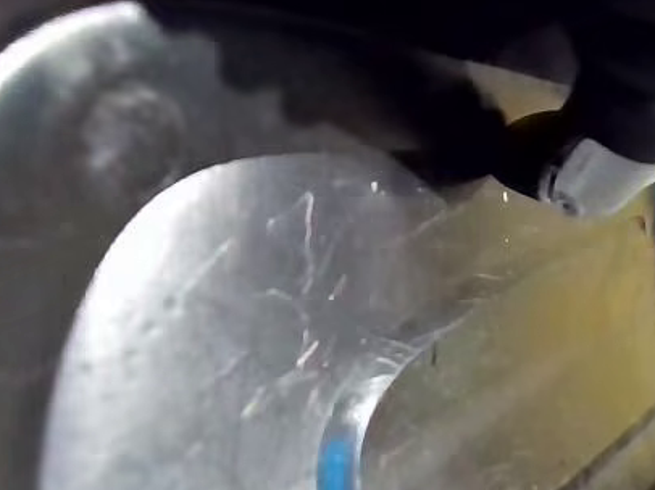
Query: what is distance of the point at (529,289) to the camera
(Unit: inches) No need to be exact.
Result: 5
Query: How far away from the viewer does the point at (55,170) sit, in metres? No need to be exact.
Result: 0.07
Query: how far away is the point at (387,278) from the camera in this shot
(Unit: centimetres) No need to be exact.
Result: 9
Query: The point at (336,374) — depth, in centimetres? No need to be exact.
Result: 9
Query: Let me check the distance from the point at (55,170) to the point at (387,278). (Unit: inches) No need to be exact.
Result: 2
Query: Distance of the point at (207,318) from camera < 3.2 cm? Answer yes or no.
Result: no
